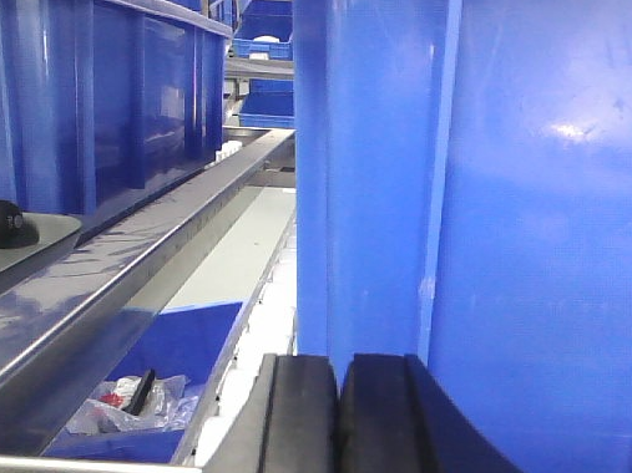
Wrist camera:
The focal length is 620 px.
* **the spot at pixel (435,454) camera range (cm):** 8.0
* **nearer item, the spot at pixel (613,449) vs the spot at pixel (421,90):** spot at pixel (421,90)
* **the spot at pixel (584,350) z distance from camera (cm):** 19.1
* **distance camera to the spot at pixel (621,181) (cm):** 17.2
